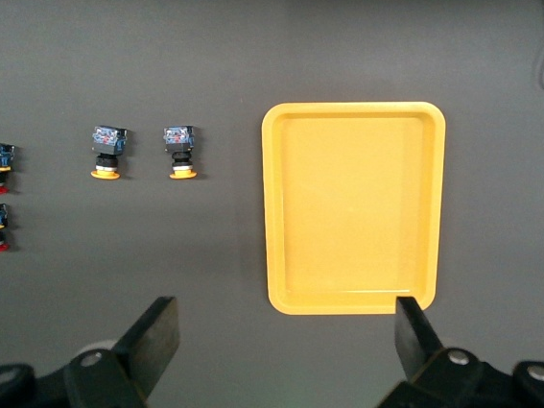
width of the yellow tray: 27 cm
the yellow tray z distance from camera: 59 cm
